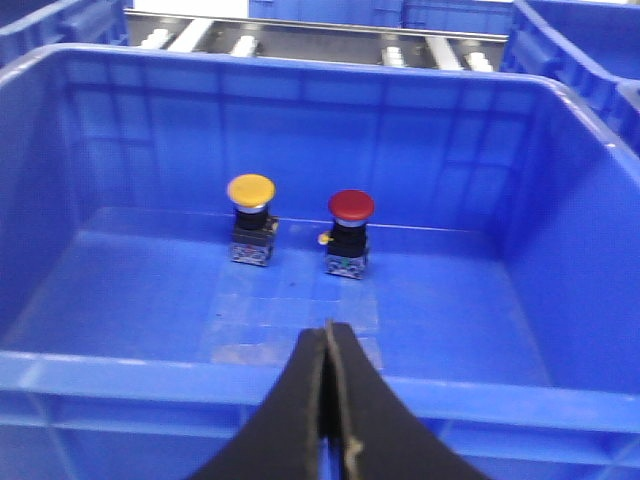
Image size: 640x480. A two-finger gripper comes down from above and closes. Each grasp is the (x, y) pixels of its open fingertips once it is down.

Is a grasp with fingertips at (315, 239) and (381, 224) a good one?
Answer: Yes

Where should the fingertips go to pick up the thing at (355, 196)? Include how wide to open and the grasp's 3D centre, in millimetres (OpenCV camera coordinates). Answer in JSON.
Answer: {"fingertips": [[314, 227], [383, 235]], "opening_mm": 60, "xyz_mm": [27, 2, 421]}

